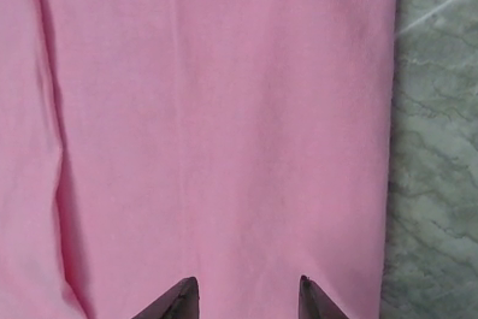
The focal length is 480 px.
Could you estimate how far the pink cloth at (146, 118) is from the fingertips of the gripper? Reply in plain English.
9.8 cm away.
